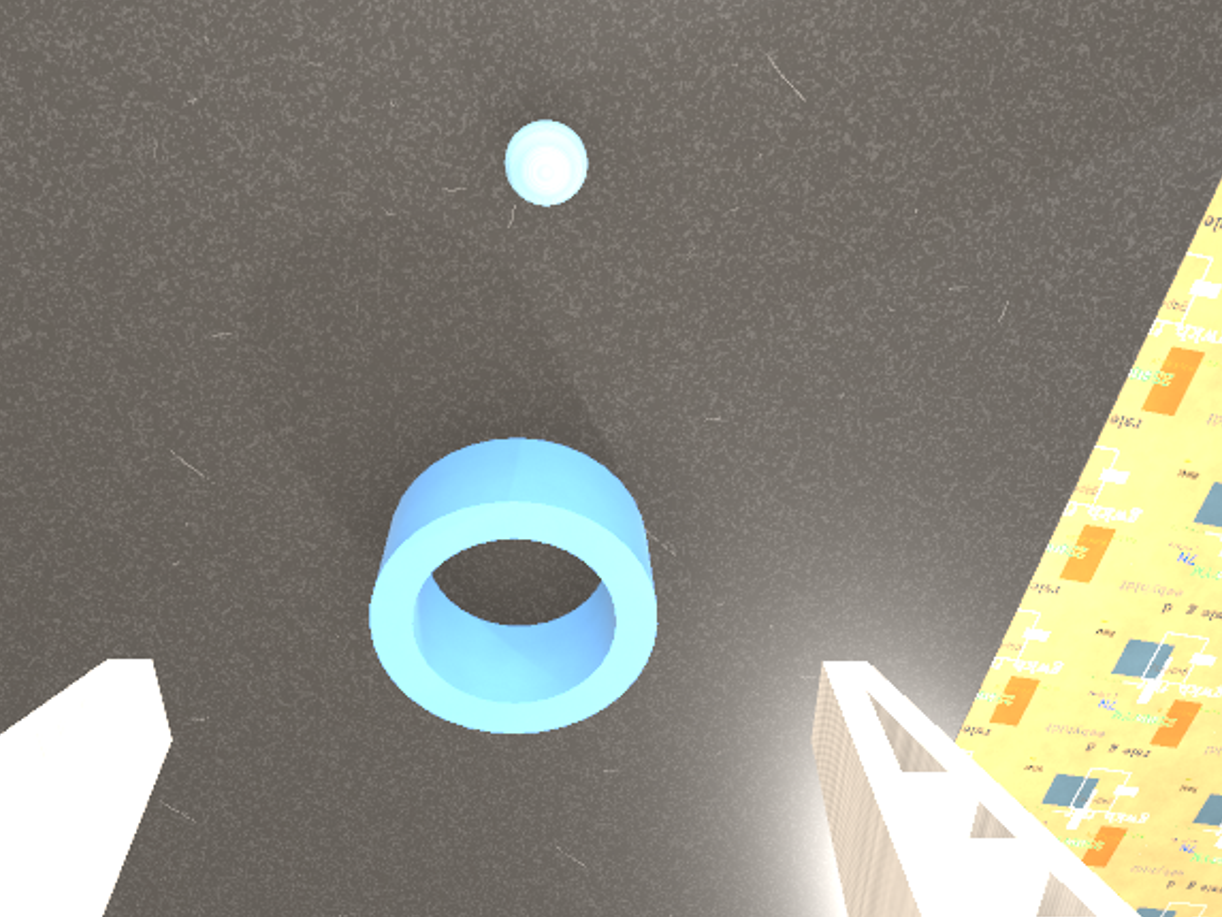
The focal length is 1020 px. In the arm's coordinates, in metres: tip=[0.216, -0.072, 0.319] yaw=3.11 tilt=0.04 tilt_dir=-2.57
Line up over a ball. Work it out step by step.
Ball: pixel (547, 163)
Going straight down, the gripper lands at: (531, 170)
Error right in the image ≈ 0.005 m
Error up in the image ≈ 0.003 m
Image right, in the arm's axes = (cos(yaw), sin(yaw)) = (cos(3.11), sin(3.11)) = (-1.000, 0.032)
Image up, in the arm's axes = (-sin(yaw), cos(yaw)) = (-0.032, -1.000)
Move = error right · image right + error up · image up = 0.005 · (-1.000, 0.032) + 0.003 · (-0.032, -1.000) = (-0.005, -0.003) m
Target = tip + move = (0.216, -0.072) + (-0.005, -0.003) = (0.211, -0.075) m
Length of the move = √((-0.005)² + (-0.003)²) = 0.006 m
Already lined up (within 0.02 m)? 0.006 < 0.02, so yes
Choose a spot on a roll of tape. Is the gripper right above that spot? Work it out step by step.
Roll of tape: pixel (510, 657)
Going straight down, the gripper lands at: (531, 170)
Error right in the image ≈ -0.012 m
Error up in the image ≈ -0.201 m
Image right, in the arm's axes = (cos(yaw), sin(yaw)) = (cos(3.11), sin(3.11)) = (-1.000, 0.032)
Image up, in the arm's axes = (-sin(yaw), cos(yaw)) = (-0.032, -1.000)
Move = error right · image right + error up · image up = -0.012 · (-1.000, 0.032) + (-0.201) · (-0.032, -1.000) = (0.018, 0.201) m
Target = tip + move = (0.216, -0.072) + (0.018, 0.201) = (0.234, 0.129) m
Length of the move = √(0.018² + 0.201²) = 0.202 m
Lined up (within 0.02 m)? 0.202 ≥ 0.02, so no
